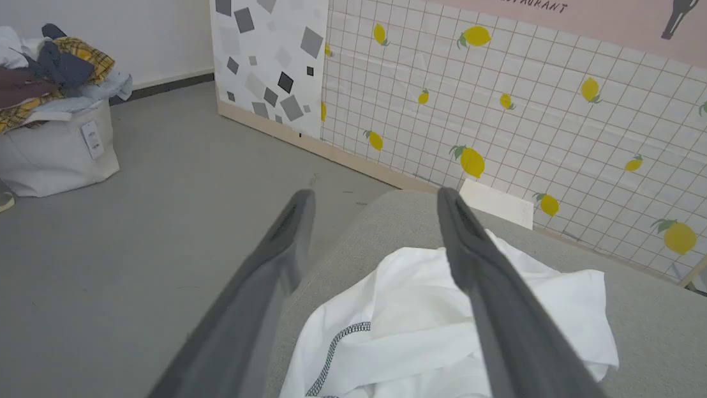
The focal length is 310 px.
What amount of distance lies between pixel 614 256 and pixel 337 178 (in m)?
0.921

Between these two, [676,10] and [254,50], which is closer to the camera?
[676,10]

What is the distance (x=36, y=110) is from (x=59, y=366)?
2.055ft

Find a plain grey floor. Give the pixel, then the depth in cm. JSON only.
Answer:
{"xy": [120, 246], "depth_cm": 83.1}

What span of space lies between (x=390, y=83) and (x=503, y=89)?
33.5 cm

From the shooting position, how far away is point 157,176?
106.9 centimetres

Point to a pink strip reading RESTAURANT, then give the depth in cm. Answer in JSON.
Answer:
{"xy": [528, 1], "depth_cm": 69.5}

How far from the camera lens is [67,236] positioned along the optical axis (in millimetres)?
835

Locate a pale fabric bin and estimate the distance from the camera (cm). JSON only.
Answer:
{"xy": [48, 156], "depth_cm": 86.6}

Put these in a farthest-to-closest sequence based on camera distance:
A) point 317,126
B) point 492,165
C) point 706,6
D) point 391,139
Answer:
point 317,126
point 391,139
point 492,165
point 706,6

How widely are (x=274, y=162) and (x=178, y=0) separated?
3.187 ft

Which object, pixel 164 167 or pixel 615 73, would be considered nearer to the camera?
pixel 615 73

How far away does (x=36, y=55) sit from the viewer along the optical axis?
2.530 ft

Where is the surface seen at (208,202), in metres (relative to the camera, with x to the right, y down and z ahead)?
(-0.453, 0.010, 0.996)

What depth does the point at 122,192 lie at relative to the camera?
989mm

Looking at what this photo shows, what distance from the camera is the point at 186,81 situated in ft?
5.422

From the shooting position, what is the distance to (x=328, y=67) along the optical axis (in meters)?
1.041

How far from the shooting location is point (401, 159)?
3.566 ft

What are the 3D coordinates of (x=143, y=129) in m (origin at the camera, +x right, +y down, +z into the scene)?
(-0.867, -0.289, 1.296)

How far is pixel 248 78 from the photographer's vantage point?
1.234 meters
